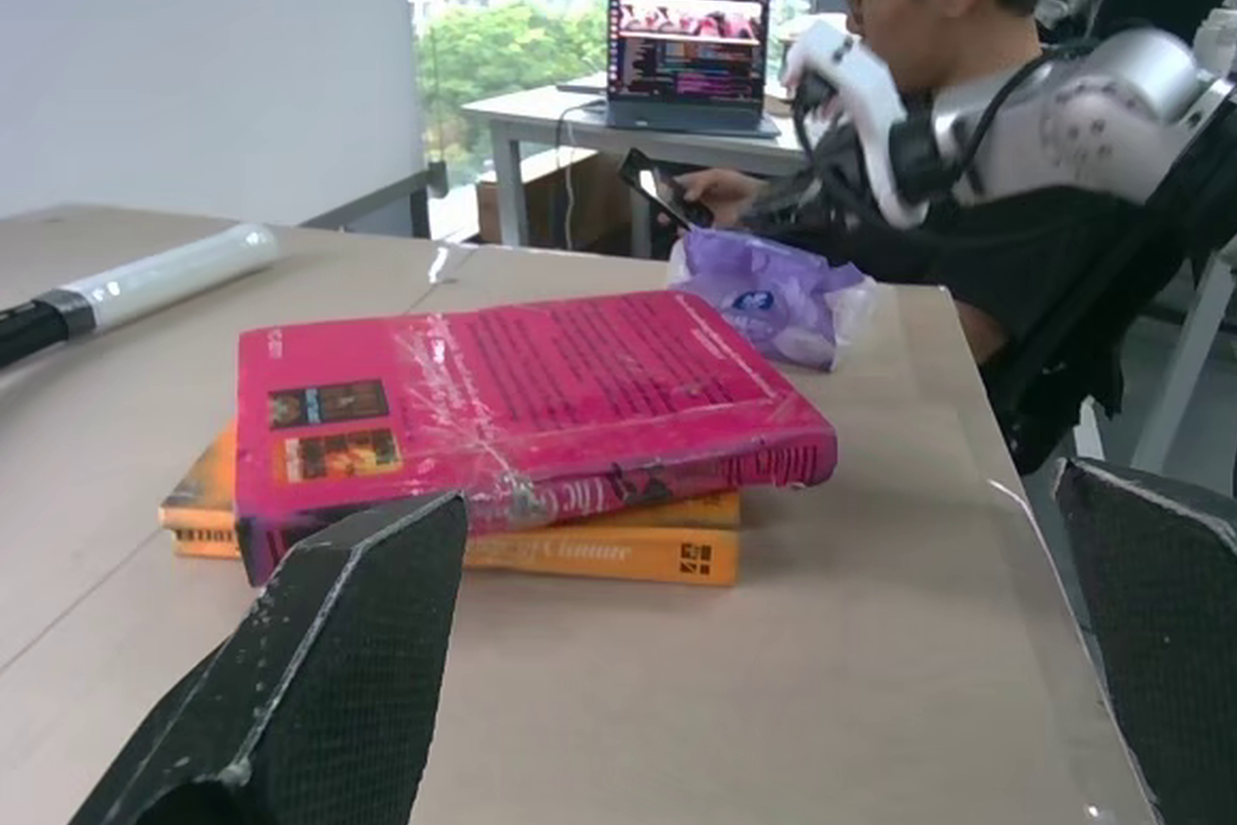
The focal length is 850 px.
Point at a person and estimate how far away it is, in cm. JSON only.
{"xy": [941, 33], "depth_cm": 80.7}
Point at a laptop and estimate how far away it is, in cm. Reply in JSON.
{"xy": [689, 52], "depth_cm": 126.1}
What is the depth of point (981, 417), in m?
0.470
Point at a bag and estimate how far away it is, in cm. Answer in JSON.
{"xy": [774, 300], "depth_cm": 53.3}
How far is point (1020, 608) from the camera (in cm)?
33.4
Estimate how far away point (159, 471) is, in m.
0.375
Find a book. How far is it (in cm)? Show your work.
Position in the image: (513, 409)
Edge pixels: (236, 459), (769, 365)
Span in the image = √((769 - 236)² + (459 - 365)²) = 541 px
Physical span ≈ 22.6 cm
Depth = focal length × physical span / span in the image = 850 × 22.6 / 541 = 35.5 cm
